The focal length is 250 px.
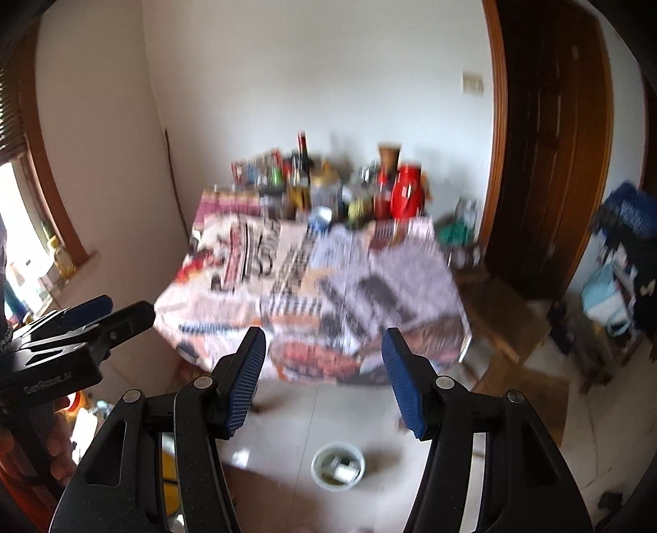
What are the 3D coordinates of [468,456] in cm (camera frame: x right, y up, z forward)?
(3.9, -5.0, 4.6)

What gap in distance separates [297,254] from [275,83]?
691 millimetres

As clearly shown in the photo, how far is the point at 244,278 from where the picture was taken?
2.036ft

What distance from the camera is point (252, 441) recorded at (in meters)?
0.862

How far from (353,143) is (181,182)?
837 mm

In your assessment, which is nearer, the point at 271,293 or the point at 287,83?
the point at 271,293

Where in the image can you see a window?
[17,230]

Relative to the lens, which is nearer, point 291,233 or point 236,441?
point 291,233

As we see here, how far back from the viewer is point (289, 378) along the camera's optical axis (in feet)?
1.888

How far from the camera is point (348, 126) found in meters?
0.845

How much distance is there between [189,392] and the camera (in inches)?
2.71

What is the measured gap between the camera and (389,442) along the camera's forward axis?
0.820m

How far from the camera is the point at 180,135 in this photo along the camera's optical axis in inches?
36.03

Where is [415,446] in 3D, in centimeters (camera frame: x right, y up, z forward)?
(37.6, -70.0, 78.3)

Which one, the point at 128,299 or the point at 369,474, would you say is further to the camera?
the point at 128,299

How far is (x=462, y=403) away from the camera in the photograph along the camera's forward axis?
2.57 inches

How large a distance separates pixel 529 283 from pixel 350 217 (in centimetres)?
161.8

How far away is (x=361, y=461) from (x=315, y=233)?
76.4 centimetres
